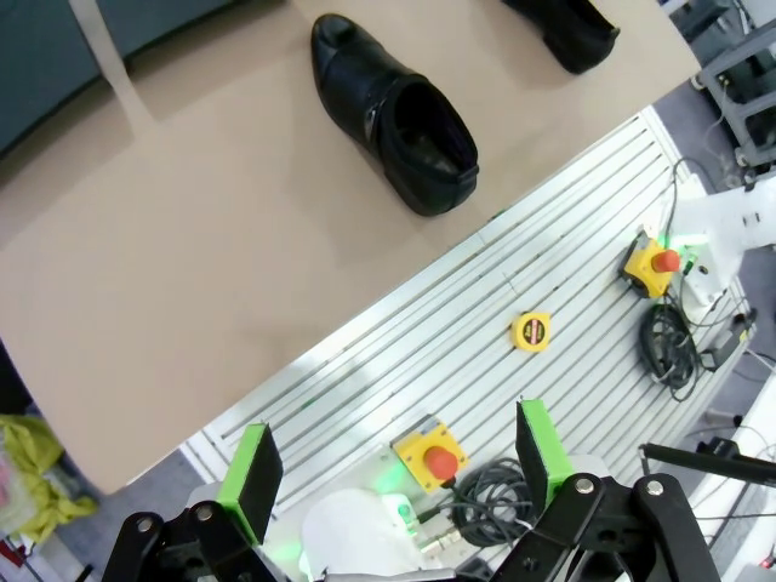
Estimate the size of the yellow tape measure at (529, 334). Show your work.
Physical size ~ 5.6 cm
Edges: (529, 351), (531, 313)
Size in pixels = sqrt((531 - 529)**2 + (351 - 313)**2) = 38 px
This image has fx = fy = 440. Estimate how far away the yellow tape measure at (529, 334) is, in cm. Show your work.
Distance from the camera = focal length * physical size / size in pixels = 440 * 5.6 / 38 = 64.8 cm
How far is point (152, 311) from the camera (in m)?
0.41
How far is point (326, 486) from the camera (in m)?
0.57
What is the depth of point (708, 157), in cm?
182.1
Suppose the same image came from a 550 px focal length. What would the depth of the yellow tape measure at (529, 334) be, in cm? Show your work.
Distance from the camera = focal length * physical size / size in pixels = 550 * 5.6 / 38 = 81.1 cm
